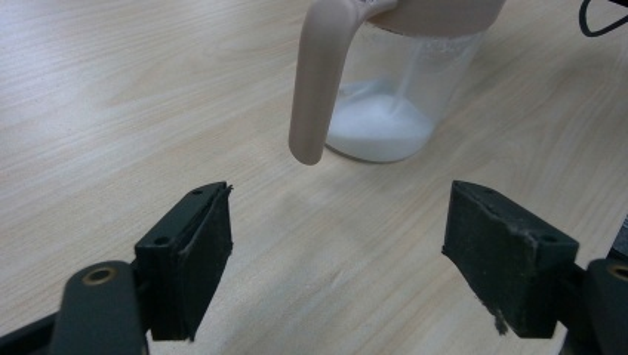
(1) What depth does the camera see the jug @ x=385, y=111 at? Answer in centimetres.
Solution: 15.4 centimeters
(2) Depth reading at point x=144, y=99? Answer in centimetres.
Solution: 19.5 centimeters
(3) From the viewpoint of this shot, is the beige handle @ x=310, y=89 under 20 centimeters away? (yes/no)
Solution: yes
(4) Given 10 centimeters, is point x=559, y=259 nearer the camera than that? (yes/no)
Solution: yes
(5) distance camera point x=336, y=56
Answer in centimetres.
Solution: 10.8 centimeters
(6) Estimate the distance from the camera to point x=433, y=333. Answer in centimetres.
Solution: 12.7 centimeters
(7) What is the distance between the beige handle @ x=310, y=89 and the jug @ x=385, y=111, measured point to point? Answer in centimetres.
Solution: 5.0 centimeters
